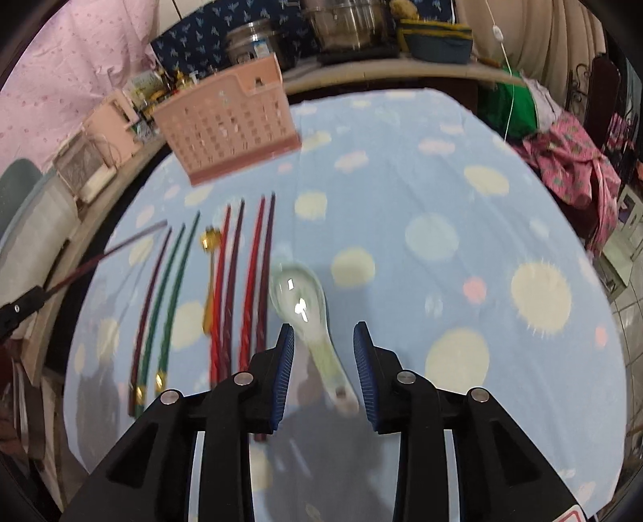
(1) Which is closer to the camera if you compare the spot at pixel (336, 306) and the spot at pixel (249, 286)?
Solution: spot at pixel (336, 306)
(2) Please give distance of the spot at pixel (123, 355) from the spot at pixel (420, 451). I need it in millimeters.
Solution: 290
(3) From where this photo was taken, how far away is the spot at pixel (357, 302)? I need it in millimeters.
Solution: 176
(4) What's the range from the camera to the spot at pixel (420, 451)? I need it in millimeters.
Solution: 46
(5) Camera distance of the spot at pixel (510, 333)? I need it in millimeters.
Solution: 133
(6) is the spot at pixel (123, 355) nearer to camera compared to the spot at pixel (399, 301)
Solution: nope
